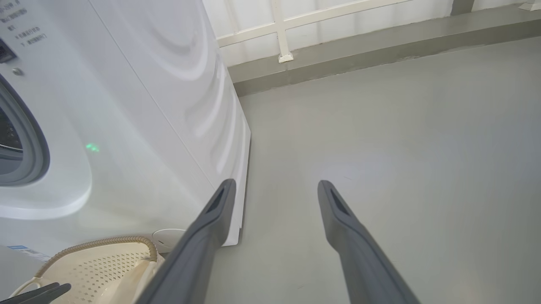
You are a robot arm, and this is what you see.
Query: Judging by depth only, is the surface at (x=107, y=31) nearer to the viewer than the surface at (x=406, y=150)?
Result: yes
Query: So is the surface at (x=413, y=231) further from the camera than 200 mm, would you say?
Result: yes
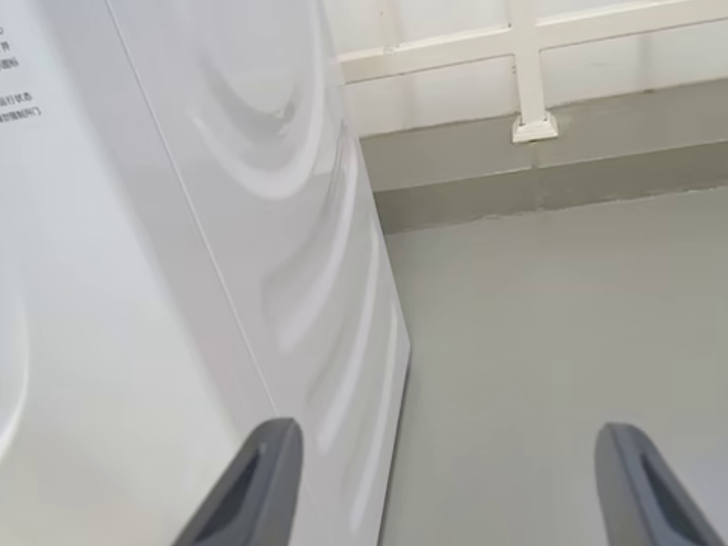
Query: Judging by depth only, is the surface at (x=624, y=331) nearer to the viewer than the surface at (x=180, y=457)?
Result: no
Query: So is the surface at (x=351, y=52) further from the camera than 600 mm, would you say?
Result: yes
